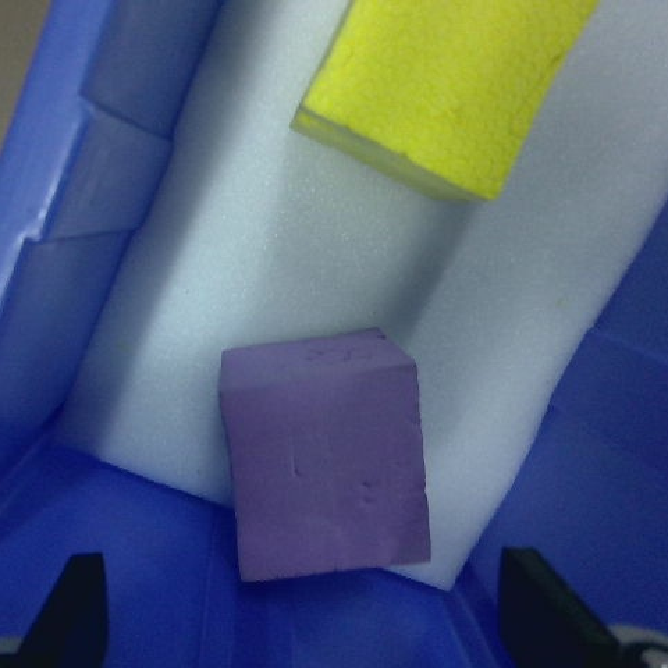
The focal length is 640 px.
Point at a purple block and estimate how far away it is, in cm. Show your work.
Location: (319, 411)
Edge pixels: (232, 464), (420, 443)
Span in pixels = √((420 - 232)² + (464 - 443)²) = 189 px
Actual span ≈ 5.5 cm
Depth = focal length × actual span / span in pixels = 640 × 5.5 / 189 = 18.6 cm
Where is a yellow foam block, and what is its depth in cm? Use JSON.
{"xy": [427, 89], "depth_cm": 16.6}
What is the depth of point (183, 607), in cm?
19.6
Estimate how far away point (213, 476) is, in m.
0.255
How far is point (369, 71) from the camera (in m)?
0.166
